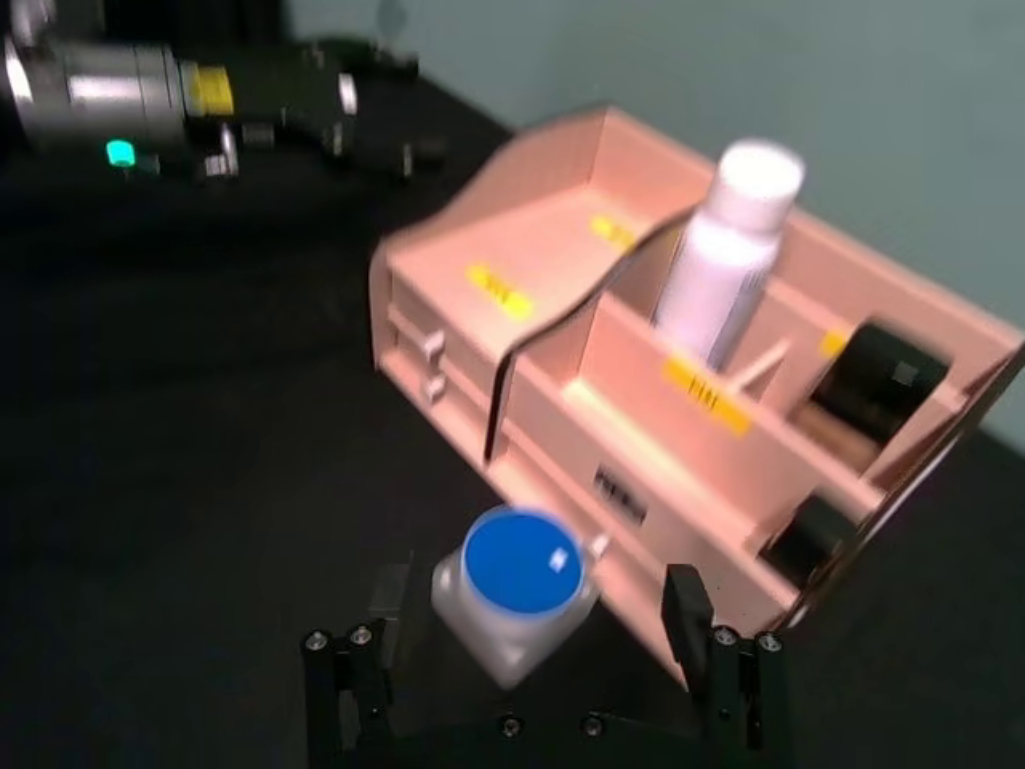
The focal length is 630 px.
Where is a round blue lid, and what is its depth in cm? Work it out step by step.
Pixel: (524, 567)
Opposite edges: (464, 547), (582, 576)
Size in pixels = √((582 − 464)² + (576 − 547)²) = 122 px
Physical size ≈ 5.2 cm
Distance from the camera = focal length × physical size / size in pixels = 630 × 5.2 / 122 = 26.9 cm
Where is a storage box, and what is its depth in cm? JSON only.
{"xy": [514, 300], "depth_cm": 35.0}
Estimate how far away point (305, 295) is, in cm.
45.6
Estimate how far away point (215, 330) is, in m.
0.422
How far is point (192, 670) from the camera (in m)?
0.281
